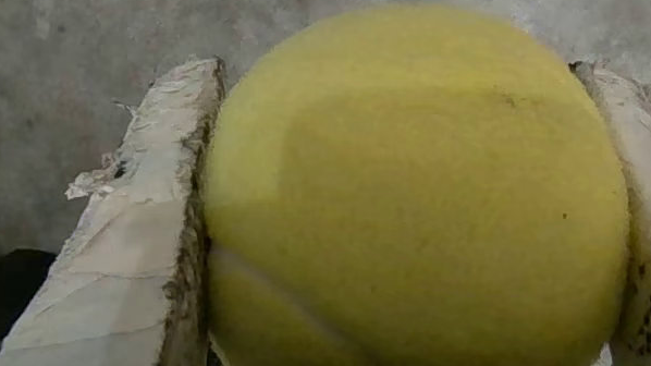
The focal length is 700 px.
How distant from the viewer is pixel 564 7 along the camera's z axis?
42.8cm

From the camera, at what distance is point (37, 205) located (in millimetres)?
510

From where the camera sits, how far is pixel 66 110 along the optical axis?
1.568 feet

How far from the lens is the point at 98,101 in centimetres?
47.4

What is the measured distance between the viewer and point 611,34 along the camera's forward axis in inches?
17.06

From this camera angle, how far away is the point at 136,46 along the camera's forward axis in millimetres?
456

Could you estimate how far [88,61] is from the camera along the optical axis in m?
0.462

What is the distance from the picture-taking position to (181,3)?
1.450 feet

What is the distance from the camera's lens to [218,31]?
1.470ft
